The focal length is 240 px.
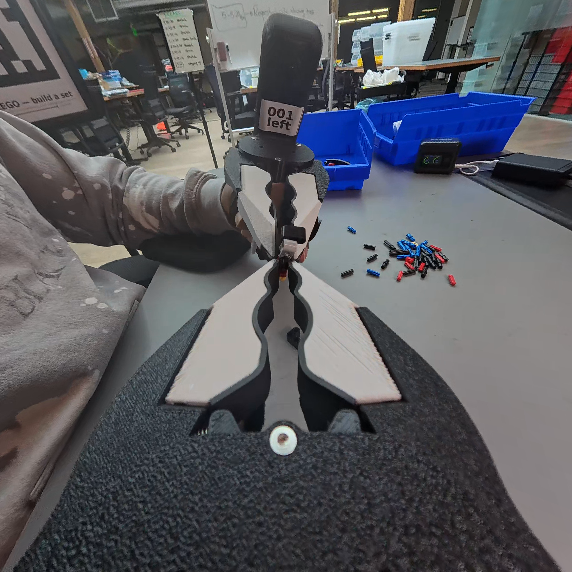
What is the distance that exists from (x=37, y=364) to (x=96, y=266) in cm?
182.6

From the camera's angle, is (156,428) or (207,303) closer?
(156,428)

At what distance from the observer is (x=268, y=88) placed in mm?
201

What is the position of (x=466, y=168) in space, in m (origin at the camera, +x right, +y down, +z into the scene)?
(0.389, -0.254, 0.518)

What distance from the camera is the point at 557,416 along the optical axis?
6.66 inches

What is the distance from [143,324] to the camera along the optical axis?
275mm

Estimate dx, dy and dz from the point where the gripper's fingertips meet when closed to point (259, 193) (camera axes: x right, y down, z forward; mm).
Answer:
(-20, -56, 30)

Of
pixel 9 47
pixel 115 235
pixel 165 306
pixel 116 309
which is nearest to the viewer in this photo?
pixel 116 309

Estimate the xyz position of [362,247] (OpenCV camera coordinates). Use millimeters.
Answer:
(110, -55, 344)

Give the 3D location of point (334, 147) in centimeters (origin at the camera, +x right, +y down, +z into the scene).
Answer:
(13.7, -38.9, 67.5)

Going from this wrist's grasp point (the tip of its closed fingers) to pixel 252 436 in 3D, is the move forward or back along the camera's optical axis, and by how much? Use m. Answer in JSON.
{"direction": "back", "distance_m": 0.100}

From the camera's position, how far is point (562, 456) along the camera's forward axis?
15.3cm

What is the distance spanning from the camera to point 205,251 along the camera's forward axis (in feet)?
1.13

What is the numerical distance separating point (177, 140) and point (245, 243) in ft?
18.00

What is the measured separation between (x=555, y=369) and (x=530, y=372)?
0.063 ft

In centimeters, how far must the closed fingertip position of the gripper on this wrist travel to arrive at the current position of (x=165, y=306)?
20.8

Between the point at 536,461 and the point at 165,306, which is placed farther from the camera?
the point at 165,306

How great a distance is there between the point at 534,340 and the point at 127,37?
774.2 cm

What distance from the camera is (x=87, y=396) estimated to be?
19.3 centimetres

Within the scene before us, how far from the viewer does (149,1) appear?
4.66 m

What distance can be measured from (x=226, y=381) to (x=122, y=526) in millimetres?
33

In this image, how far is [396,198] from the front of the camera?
44.9cm

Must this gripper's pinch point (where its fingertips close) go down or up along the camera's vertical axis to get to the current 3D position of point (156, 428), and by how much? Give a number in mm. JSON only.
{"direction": "down", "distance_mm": 49}

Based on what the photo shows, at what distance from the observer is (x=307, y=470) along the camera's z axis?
0.155 feet

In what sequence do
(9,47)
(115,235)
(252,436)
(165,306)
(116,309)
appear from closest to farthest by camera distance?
1. (252,436)
2. (116,309)
3. (165,306)
4. (115,235)
5. (9,47)

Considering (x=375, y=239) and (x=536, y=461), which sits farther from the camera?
(x=375, y=239)

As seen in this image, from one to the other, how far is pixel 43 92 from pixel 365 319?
35.60 inches
